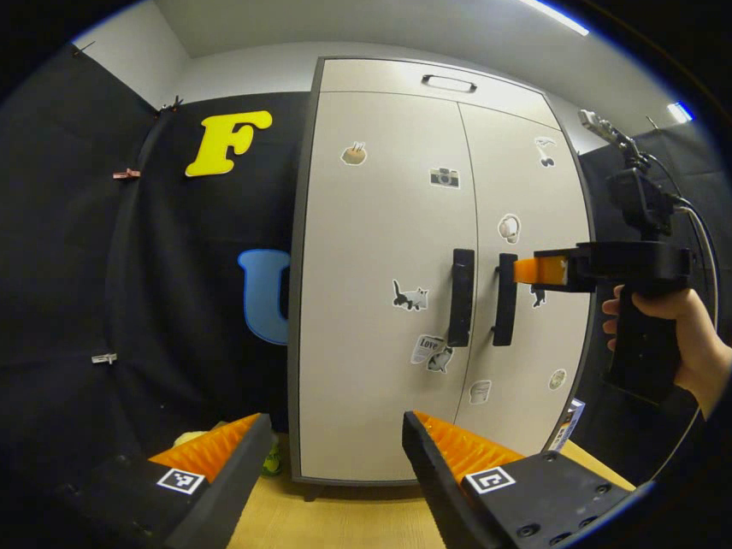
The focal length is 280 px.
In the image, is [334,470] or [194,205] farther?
[194,205]

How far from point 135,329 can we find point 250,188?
2.130 ft

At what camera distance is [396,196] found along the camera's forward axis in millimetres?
382

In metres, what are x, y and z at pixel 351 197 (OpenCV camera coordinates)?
(-0.020, -0.125, 0.379)

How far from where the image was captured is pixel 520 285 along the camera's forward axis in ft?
1.251

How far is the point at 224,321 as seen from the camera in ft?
2.411

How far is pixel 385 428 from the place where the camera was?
0.377 m

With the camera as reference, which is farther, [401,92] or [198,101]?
[198,101]

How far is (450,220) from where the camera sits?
383mm

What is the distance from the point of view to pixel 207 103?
743mm

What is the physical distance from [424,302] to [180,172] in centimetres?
89.0

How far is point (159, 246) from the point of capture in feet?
2.225

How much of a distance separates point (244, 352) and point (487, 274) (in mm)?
711

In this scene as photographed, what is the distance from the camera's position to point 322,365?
37.3cm

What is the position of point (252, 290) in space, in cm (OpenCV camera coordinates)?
(-32.7, 5.0, 74.1)

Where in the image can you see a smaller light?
(678, 112)

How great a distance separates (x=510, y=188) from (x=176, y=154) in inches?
39.34
